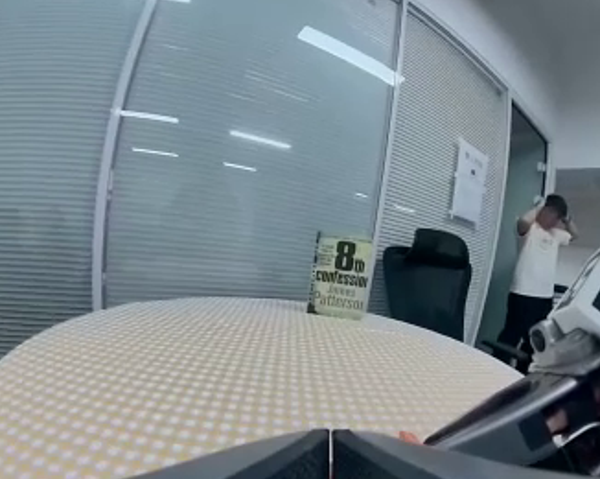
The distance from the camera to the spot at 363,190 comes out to 1240 millimeters.
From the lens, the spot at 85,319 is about 510 millimeters away.
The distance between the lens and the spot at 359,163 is 1228 millimeters.
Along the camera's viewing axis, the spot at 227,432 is 247 millimeters out.
